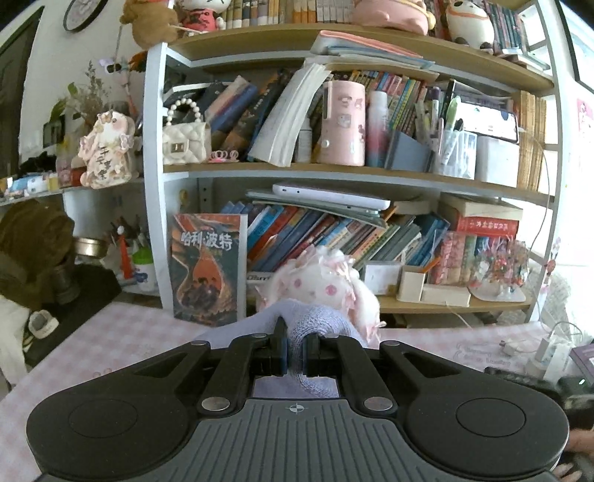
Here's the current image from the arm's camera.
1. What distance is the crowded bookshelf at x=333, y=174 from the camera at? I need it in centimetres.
49.5 cm, roughly.
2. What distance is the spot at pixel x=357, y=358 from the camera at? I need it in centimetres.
8.3 cm, roughly.
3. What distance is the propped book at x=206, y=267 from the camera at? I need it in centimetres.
52.9 cm, roughly.
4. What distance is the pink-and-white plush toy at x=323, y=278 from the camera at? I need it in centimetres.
47.5 cm, roughly.
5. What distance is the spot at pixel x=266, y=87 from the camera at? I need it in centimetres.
50.1 cm, roughly.
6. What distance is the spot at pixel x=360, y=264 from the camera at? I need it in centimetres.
60.5 cm, roughly.
